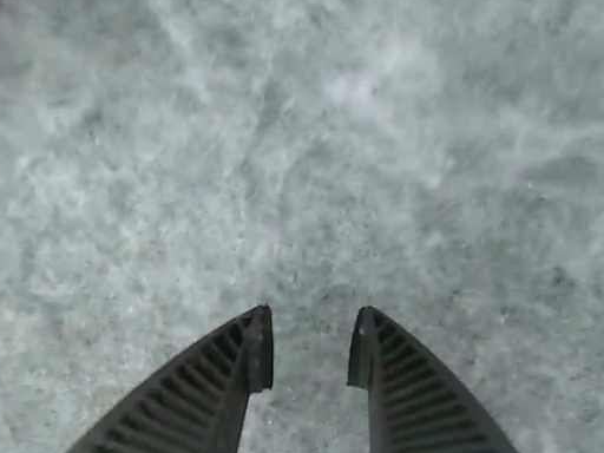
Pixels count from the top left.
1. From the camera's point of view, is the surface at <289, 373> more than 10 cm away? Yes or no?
Yes.
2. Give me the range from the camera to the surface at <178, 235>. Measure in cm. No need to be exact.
13 cm.
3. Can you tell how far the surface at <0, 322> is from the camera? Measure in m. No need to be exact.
0.13 m.
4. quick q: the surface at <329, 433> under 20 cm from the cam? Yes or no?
Yes.
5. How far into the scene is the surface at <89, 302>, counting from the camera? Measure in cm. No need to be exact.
13 cm.
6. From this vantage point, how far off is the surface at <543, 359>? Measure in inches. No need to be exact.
6 in.
